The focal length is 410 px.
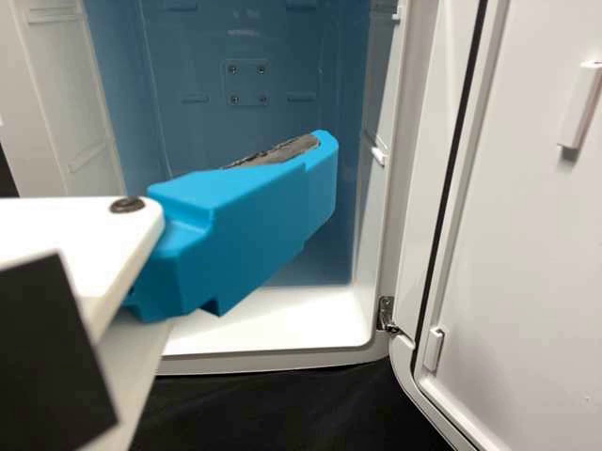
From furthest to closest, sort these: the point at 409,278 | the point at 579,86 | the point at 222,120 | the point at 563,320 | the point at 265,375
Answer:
the point at 222,120
the point at 265,375
the point at 409,278
the point at 563,320
the point at 579,86

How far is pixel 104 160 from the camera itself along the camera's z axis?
1.034ft

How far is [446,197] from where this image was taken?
0.798ft

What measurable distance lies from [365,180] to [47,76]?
231 mm

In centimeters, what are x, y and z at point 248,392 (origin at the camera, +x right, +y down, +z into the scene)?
(-4.0, 13.7, 33.9)

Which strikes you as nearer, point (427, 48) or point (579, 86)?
point (579, 86)

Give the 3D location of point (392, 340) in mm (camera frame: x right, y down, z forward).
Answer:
(77, 92, 330)

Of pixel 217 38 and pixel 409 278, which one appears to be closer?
pixel 409 278

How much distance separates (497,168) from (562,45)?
6.2cm

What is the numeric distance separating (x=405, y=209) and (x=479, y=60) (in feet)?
0.351

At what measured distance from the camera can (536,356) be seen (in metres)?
0.221

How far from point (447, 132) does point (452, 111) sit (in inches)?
0.47

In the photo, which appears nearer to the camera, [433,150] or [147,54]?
[433,150]

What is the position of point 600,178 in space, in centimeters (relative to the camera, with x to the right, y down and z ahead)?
(12.7, -2.0, 17.3)

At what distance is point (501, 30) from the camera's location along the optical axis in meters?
0.195

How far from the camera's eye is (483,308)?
0.245 m

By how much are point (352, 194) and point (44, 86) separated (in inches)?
10.17

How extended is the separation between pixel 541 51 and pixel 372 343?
24.5cm

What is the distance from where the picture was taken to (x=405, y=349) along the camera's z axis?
31.4 cm

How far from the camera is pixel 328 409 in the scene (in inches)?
12.67

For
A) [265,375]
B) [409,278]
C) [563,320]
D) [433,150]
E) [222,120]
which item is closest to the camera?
[563,320]

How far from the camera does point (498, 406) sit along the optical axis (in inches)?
9.98

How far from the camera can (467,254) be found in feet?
0.806
